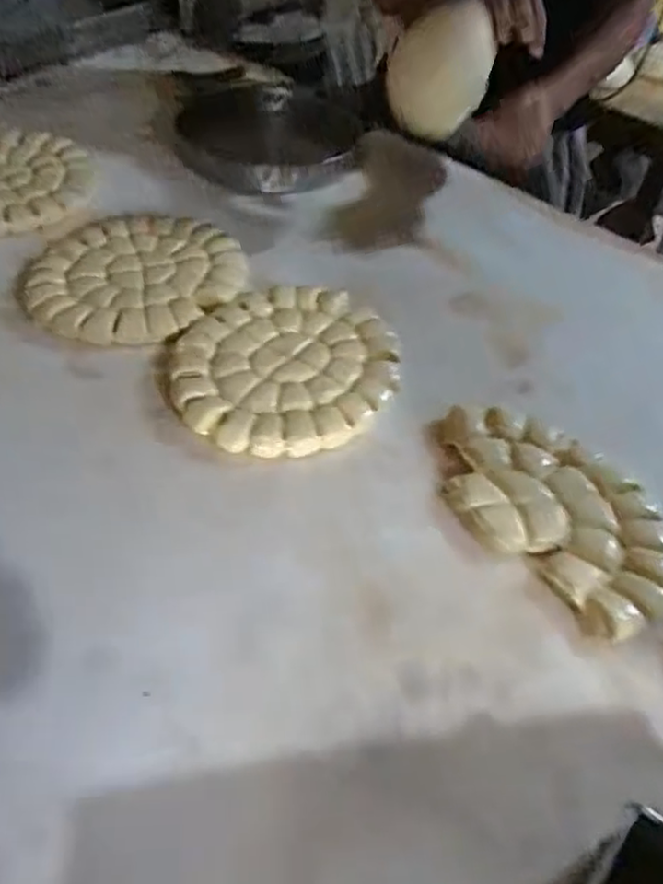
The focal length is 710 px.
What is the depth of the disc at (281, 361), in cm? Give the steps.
Edge pixels: (164, 371), (399, 371)
True span ≈ 27.9 cm
Span in pixels = 399 − 164 = 235 px
Depth = focal length × true span ÷ span in pixels = 710 × 27.9 ÷ 235 = 84.3 cm
